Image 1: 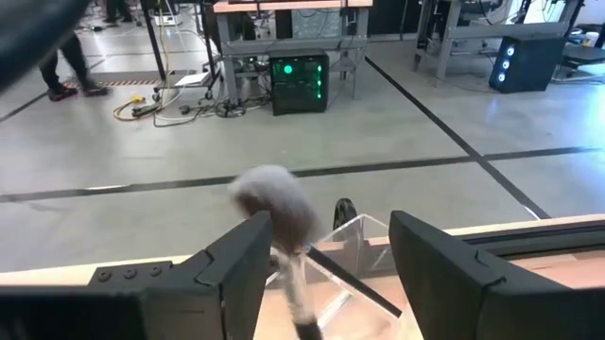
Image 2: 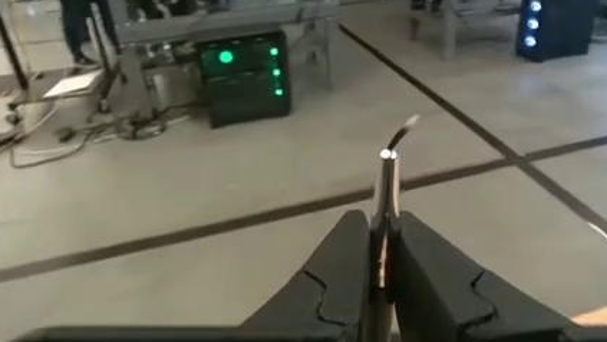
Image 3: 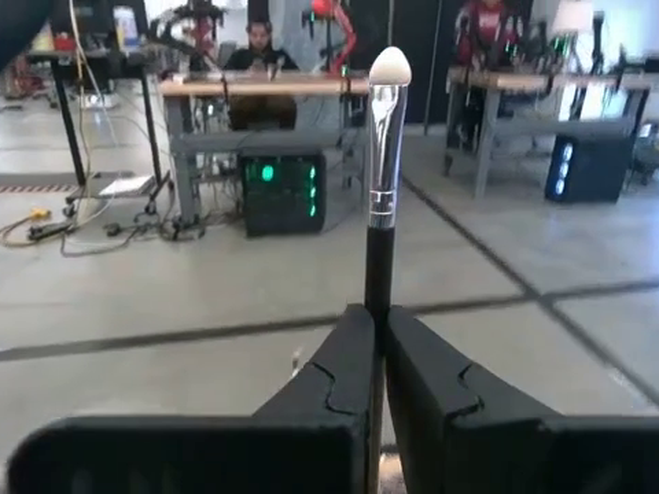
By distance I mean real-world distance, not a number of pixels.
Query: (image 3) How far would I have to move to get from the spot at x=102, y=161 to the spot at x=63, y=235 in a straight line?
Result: Approx. 1.12 meters.
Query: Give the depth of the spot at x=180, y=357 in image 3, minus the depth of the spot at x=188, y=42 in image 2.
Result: -0.96 meters.
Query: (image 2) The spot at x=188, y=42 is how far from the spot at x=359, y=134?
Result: Approx. 1.09 meters.
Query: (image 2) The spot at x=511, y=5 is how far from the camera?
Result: Approx. 3.45 meters.
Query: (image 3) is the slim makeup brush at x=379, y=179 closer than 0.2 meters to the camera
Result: Yes.
